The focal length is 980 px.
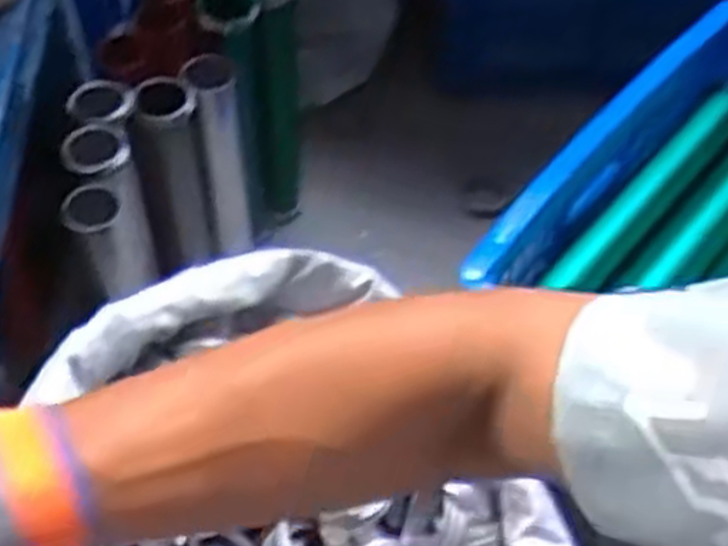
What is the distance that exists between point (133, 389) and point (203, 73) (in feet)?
1.917

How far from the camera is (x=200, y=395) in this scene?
0.379m

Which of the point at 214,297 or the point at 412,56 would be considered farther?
the point at 412,56

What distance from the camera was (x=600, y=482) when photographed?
348 mm

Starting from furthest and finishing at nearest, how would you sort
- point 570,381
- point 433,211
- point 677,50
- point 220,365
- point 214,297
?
point 433,211
point 677,50
point 214,297
point 220,365
point 570,381

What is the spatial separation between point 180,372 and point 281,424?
5.0cm

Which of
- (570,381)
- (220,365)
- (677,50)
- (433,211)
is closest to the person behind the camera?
(570,381)

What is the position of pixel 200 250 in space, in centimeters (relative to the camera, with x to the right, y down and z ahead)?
(-17.6, -2.5, 104.9)

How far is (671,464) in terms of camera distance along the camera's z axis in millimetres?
328

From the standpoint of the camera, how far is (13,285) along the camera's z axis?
1185 mm

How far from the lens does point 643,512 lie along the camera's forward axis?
0.342 meters

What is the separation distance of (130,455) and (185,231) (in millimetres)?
678

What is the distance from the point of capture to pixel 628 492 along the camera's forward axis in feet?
1.122

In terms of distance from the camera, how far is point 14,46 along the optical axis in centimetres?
74.7

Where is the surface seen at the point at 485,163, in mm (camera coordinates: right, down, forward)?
(165, -151, 1394)

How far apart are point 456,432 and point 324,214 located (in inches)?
35.52

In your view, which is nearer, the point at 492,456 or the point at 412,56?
the point at 492,456

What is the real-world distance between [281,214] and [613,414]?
929 millimetres

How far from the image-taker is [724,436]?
1.033 feet

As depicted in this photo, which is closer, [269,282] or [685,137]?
[269,282]

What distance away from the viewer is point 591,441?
344 mm

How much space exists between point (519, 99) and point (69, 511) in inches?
41.96

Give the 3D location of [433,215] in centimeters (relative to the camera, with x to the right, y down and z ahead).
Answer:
(8.7, -7.2, 128.2)
